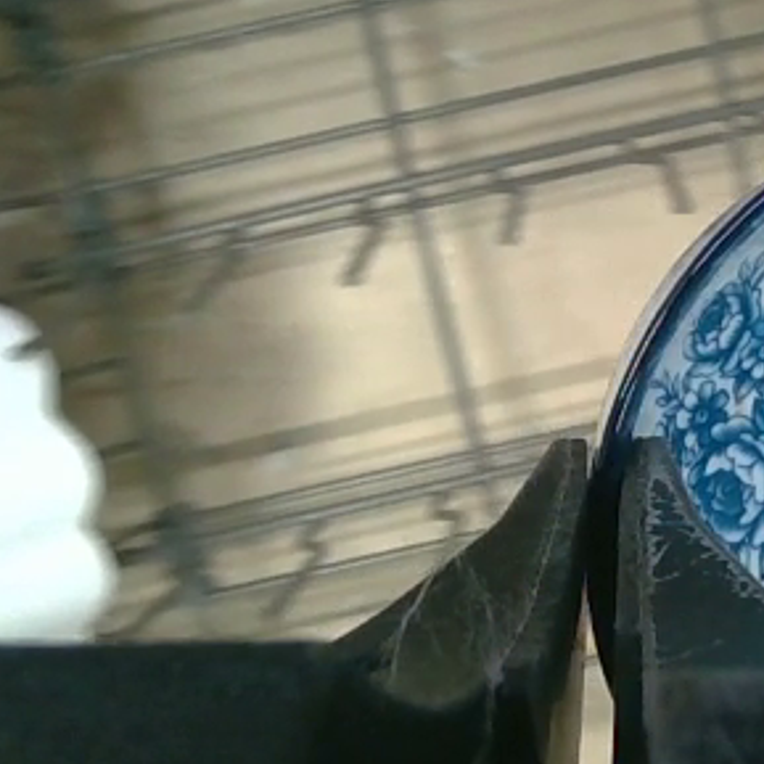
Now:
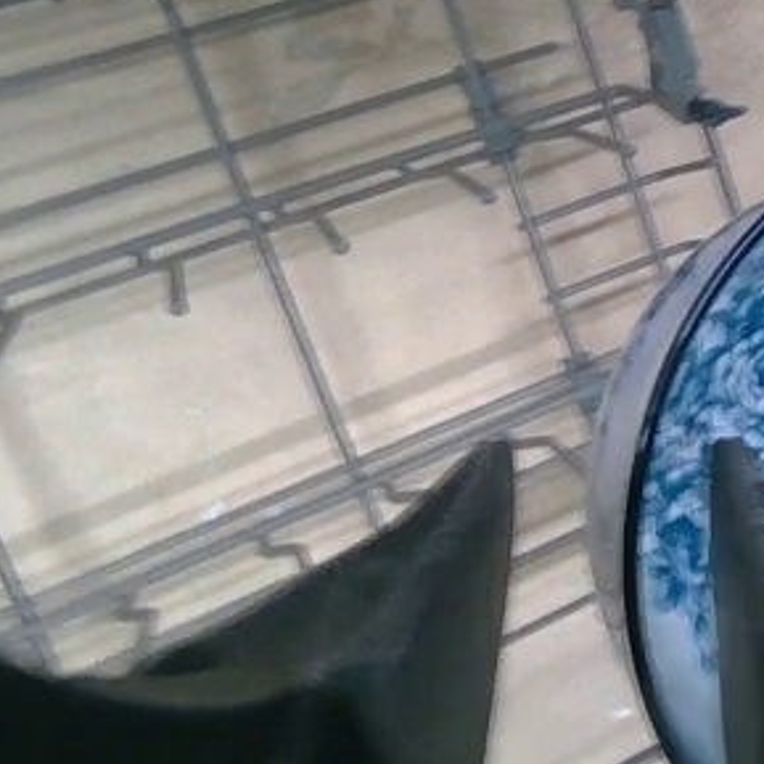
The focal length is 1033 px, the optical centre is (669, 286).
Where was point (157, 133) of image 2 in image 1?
[649, 26]
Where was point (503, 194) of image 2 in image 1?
out of view
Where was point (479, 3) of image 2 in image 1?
out of view
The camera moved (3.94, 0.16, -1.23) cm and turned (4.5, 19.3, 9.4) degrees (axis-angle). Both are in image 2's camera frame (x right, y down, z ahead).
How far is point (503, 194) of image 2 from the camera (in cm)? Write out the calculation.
Match in image 1: out of view, so can't triangulate
Depth ≈ 40.9 cm
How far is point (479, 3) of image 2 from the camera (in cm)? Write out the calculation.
Match in image 1: out of view, so can't triangulate
Depth ≈ 40.4 cm
